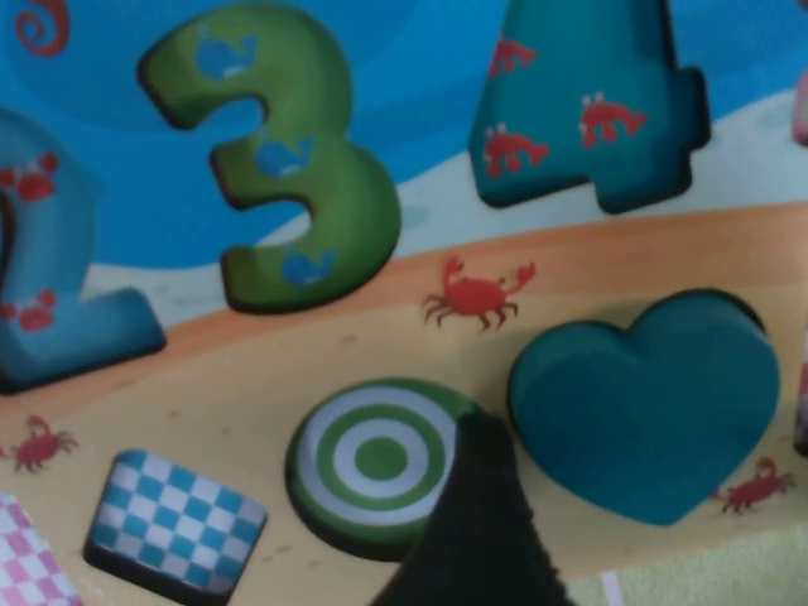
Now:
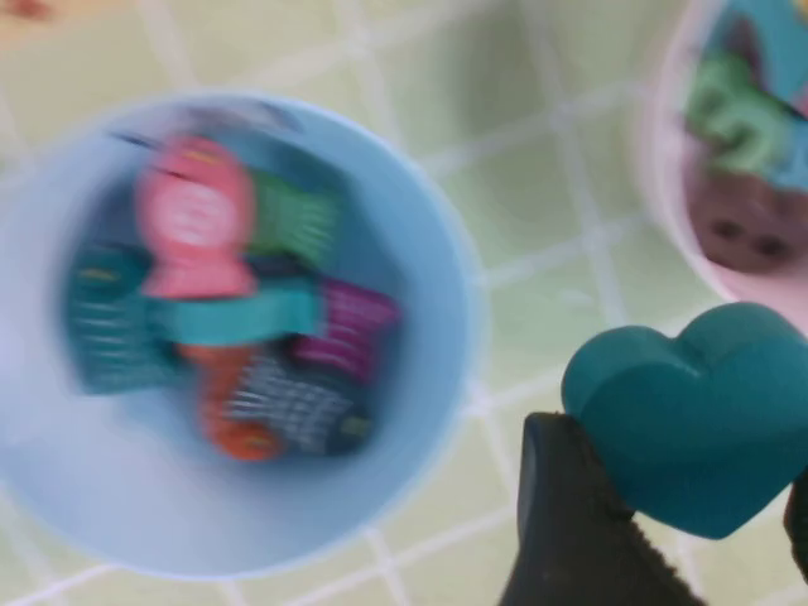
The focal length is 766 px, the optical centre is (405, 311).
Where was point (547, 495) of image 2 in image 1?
on the gripper
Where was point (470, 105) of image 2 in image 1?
out of view
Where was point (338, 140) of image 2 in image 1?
out of view
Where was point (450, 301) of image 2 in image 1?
out of view
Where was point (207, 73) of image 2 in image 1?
out of view
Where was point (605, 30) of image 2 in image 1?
out of view
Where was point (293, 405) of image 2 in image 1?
out of view
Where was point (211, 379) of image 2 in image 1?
out of view
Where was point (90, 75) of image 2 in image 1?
out of view
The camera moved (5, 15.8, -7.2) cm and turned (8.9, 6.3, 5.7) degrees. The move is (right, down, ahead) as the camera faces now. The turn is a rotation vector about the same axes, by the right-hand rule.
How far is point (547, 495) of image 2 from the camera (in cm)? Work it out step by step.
Match in image 1: it moves with the camera, so can't triangulate
Depth by eye ~ 8.8 cm
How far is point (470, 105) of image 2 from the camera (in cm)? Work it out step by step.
Match in image 1: out of view, so can't triangulate
Depth by eye ~ 22.4 cm
